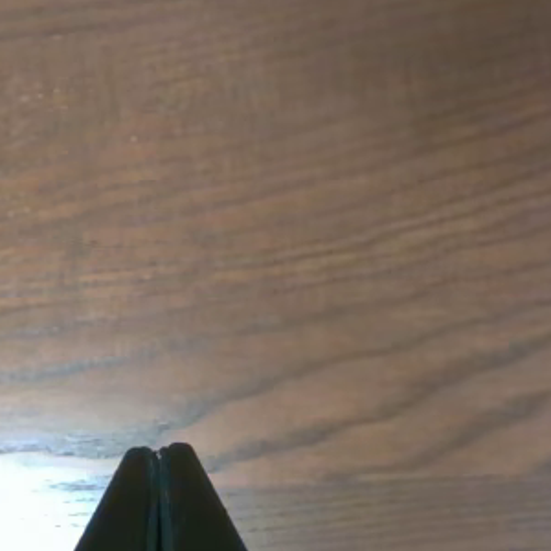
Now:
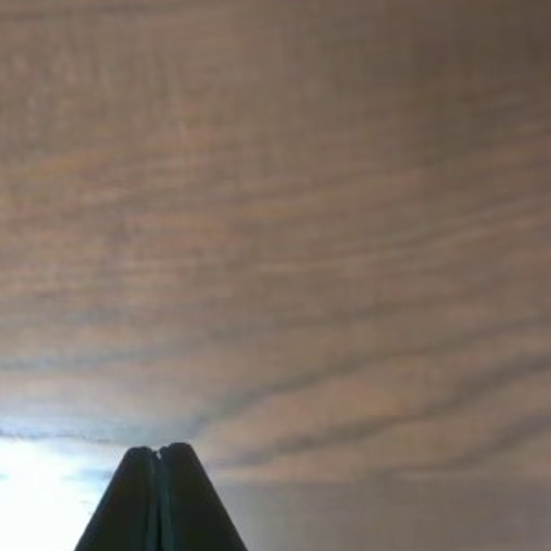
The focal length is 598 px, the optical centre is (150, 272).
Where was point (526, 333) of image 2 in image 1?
[475, 331]
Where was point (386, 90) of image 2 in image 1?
[329, 99]
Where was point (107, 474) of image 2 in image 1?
[72, 486]
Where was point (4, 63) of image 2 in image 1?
out of view
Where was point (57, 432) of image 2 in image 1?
[22, 446]
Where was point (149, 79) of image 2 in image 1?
[100, 97]
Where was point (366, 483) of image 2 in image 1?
[326, 486]
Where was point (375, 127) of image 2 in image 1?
[320, 135]
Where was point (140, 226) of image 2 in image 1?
[96, 240]
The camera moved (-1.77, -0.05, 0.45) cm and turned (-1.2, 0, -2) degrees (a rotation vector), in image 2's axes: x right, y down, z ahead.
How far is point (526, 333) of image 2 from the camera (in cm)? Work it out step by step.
In image 1: (475, 331)
Lens distortion: small
Corrected for the turn = (475, 331) rotated by (1.2, 0, 2) degrees = (472, 330)
Shift in x = 472 - 526 = -54 px
Pixels from centre = 472 - 150 = 322 px
Depth = (focal length · move right - pixels from centre · move ahead) / shift = (598 · (-1.77) - 322 · 0.45) / (-54) = (-1058.46 - 144.9) / (-54) = -1203.36 / (-54) = 22.3 cm
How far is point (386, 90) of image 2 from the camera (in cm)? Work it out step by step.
In image 1: (329, 99)
Lens distortion: small
Corrected for the turn = (329, 99) rotated by (1.2, 0, 2) degrees = (336, 92)
Shift in x = 336 - 386 = -50 px
Pixels from centre = 336 - 150 = 186 px
Depth = (focal length · move right - pixels from centre · move ahead) / shift = (598 · (-1.77) - 186 · 0.45) / (-50) = (-1058.46 - 83.7) / (-50) = -1142.16 / (-50) = 22.8 cm
